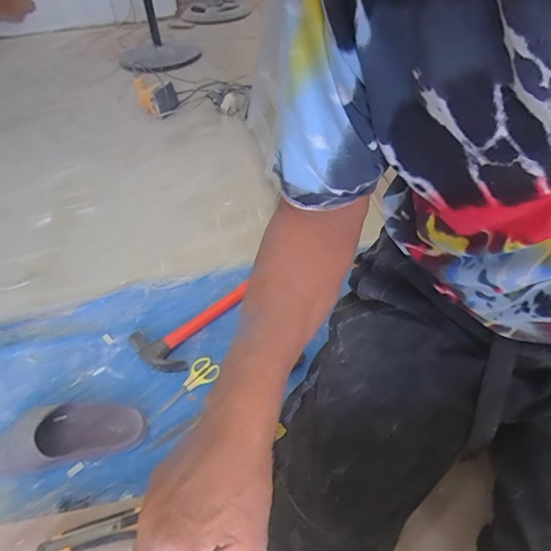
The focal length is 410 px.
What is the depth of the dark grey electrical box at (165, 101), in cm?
155.9
